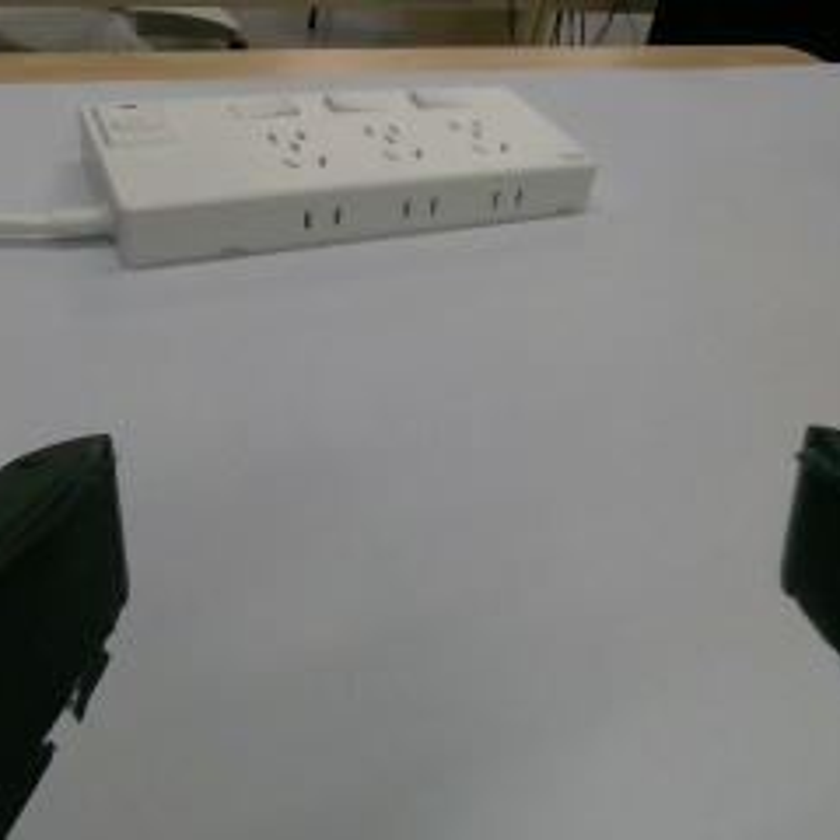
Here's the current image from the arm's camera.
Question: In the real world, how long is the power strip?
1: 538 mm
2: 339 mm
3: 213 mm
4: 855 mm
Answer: 3: 213 mm

